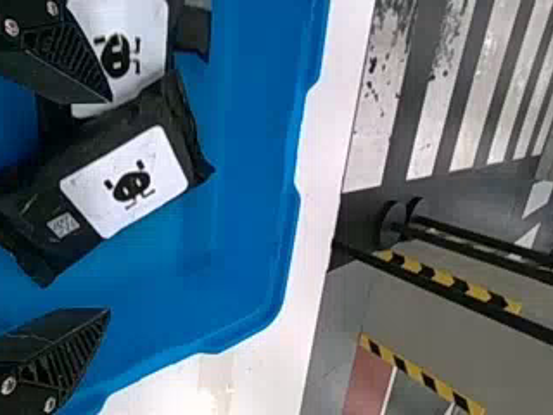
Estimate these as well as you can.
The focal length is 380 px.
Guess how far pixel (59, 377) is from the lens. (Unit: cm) Approximately 13.8 cm.
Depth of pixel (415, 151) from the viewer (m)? Approximately 2.476 m.
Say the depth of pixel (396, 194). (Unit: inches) Approximately 97.0 in.
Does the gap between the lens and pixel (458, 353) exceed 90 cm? Yes.
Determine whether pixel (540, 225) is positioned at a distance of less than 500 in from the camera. Yes.
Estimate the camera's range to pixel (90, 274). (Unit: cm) Approximately 27.0 cm.
